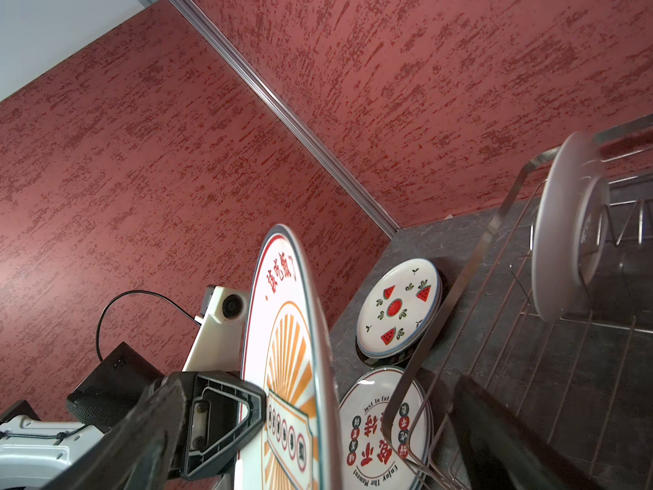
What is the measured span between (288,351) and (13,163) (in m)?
0.85

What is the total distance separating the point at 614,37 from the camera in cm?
33.3

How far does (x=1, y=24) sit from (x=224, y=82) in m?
0.50

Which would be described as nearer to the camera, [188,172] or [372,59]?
[372,59]

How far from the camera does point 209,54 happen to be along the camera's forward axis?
76.8cm

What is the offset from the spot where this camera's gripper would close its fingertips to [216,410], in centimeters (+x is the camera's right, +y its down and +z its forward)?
(-8.1, 7.0, 11.3)

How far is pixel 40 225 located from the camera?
0.60m

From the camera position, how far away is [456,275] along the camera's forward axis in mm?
541

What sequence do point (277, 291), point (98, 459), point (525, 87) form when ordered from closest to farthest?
1. point (98, 459)
2. point (277, 291)
3. point (525, 87)

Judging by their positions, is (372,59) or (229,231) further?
(229,231)

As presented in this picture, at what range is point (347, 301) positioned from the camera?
871mm

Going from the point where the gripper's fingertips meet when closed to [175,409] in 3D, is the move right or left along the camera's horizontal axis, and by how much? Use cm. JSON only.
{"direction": "left", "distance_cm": 4.6}

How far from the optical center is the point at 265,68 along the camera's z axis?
751 mm

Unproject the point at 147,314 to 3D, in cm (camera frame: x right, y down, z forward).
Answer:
(-44.8, 16.1, 66.8)

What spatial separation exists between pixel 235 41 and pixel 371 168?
501 mm

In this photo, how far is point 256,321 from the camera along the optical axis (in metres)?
0.20

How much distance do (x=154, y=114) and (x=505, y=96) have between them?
792mm

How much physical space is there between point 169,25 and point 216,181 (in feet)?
1.38

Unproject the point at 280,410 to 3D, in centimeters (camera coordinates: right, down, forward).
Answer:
(-2.6, 8.4, 15.1)

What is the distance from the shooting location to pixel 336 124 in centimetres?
74.8

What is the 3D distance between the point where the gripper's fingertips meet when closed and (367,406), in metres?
0.42

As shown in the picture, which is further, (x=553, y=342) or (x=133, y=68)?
(x=133, y=68)

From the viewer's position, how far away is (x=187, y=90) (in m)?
0.74

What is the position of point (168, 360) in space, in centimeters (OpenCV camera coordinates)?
(-39.9, 27.0, 67.7)

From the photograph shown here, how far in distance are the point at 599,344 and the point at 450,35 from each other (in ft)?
1.40

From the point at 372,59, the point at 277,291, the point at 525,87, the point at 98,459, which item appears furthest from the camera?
the point at 372,59

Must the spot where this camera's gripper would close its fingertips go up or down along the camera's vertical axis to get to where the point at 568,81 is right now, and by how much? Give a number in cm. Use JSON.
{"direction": "up", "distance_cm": 25.8}
